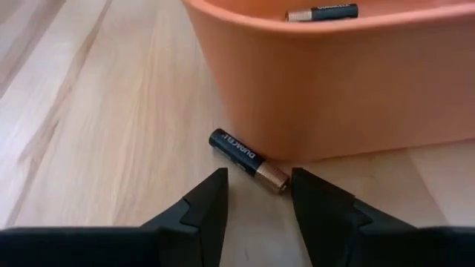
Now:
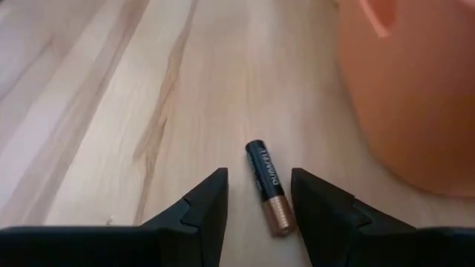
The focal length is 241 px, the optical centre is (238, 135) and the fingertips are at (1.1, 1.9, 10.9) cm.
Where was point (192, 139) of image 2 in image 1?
[81, 136]
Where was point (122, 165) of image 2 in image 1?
[7, 166]
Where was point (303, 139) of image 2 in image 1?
[186, 127]
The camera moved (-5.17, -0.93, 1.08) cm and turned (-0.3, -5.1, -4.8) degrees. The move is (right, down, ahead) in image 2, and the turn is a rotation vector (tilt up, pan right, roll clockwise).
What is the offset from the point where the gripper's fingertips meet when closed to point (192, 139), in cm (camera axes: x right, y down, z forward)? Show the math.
In image 1: (81, 136)
Lens distortion: small
Without the rotation = (81, 136) rotated by (0.3, 5.1, 4.8) degrees = (110, 123)
Disparity in x = 110 - 192 = -82 px
Pixels from centre = 110 - 238 = -128 px
Depth = (focal length * move right - pixels from centre * move ahead) / disparity = (241 * (-5.17) - (-128) * 1.08) / (-82) = (-1245.97 - (-138.24)) / (-82) = -1107.73 / (-82) = 13.5 cm
Right of the camera = (x - centre x) * depth / focal length = (192 - 238) * 13.5 / 241 = -2.6 cm
Down from the camera = (y - centre y) * depth / focal length = (139 - 135) * 13.5 / 241 = 0.2 cm
From the fingertips = (right, down, depth) - fingertips = (-2.6, 0.2, 13.5) - (1.1, 1.9, 10.9) = (-3.7, -1.7, 2.6) cm
If I closed now, would that point be between the fingertips? no
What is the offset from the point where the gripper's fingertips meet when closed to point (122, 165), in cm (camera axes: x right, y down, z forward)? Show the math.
In image 1: (7, 166)
Lens distortion: small
Without the rotation = (7, 166) rotated by (0.3, 5.1, 4.8) degrees = (44, 145)
Disparity in x = 44 - 122 = -78 px
Pixels from centre = 44 - 238 = -194 px
Depth = (focal length * move right - pixels from centre * move ahead) / disparity = (241 * (-5.17) - (-194) * 1.08) / (-78) = (-1245.97 - (-209.52)) / (-78) = -1036.45 / (-78) = 13.3 cm
Right of the camera = (x - centre x) * depth / focal length = (122 - 238) * 13.3 / 241 = -6.4 cm
Down from the camera = (y - centre y) * depth / focal length = (165 - 135) * 13.3 / 241 = 1.7 cm
From the fingertips = (right, down, depth) - fingertips = (-6.4, 1.7, 13.3) - (1.1, 1.9, 10.9) = (-7.5, -0.2, 2.4) cm
If I closed now, would that point be between the fingertips? no
